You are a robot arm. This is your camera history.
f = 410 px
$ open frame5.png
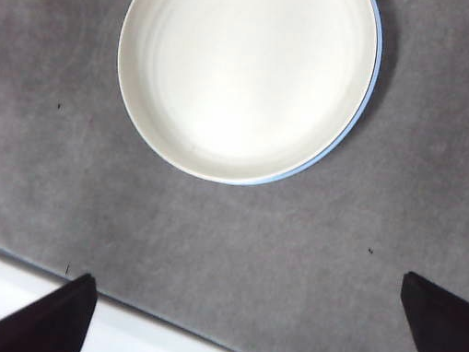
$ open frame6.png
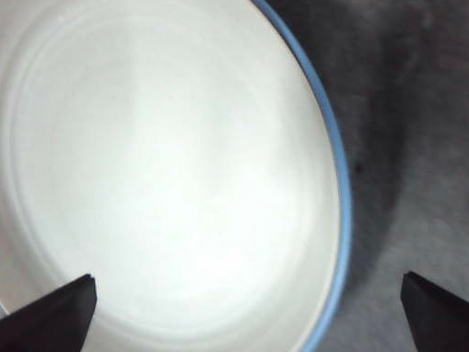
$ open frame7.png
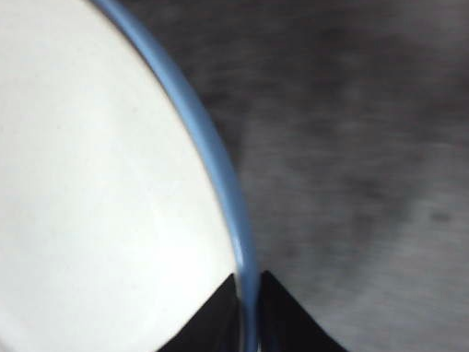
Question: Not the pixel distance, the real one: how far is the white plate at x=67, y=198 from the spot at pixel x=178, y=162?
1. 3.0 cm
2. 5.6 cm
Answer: 2

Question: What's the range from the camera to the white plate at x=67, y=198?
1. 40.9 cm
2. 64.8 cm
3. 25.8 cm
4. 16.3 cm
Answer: 4

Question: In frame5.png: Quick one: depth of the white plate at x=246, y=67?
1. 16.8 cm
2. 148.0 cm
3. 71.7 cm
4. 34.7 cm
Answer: 4

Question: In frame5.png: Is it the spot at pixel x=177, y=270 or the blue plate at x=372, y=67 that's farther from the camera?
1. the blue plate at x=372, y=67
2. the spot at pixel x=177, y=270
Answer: 2

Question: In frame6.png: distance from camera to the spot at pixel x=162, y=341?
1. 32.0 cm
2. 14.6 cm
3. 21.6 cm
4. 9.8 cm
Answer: 3

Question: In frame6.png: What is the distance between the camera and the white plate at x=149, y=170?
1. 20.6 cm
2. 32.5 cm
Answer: 1

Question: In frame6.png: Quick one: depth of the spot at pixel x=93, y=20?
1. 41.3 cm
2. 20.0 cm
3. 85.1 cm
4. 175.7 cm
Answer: 2

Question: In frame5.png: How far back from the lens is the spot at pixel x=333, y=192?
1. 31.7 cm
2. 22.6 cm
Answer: 1

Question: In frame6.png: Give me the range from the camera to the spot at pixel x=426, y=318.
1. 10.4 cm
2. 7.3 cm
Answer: 1

